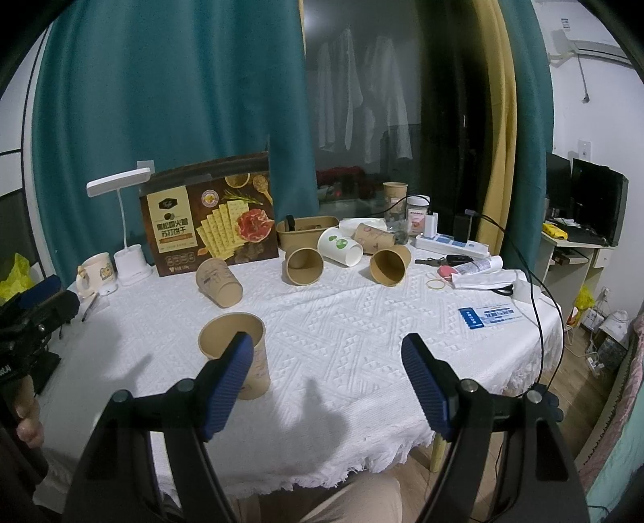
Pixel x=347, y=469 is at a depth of 203 millimeters.
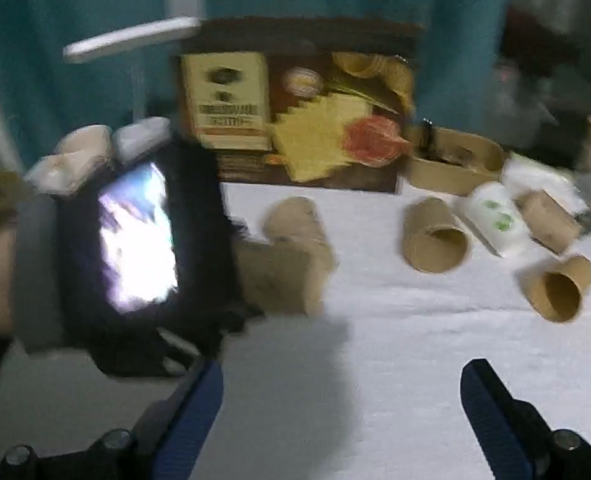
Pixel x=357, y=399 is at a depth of 335 millimeters.
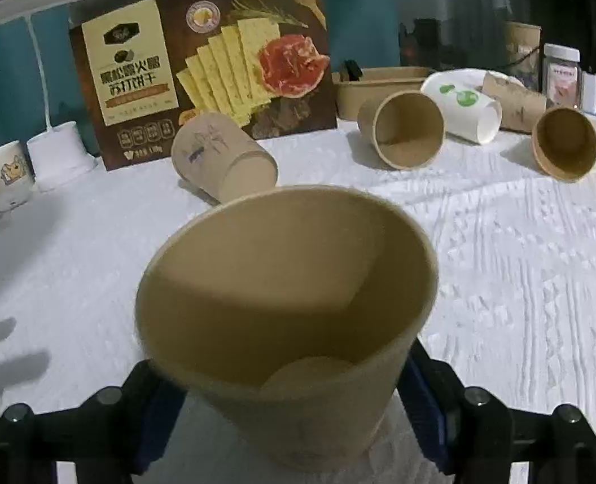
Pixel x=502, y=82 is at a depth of 338 millimeters.
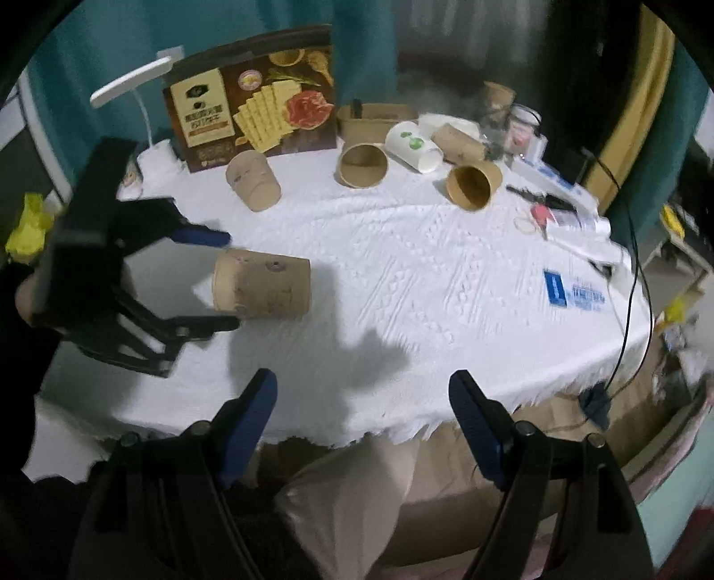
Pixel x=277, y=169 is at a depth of 444 millimeters.
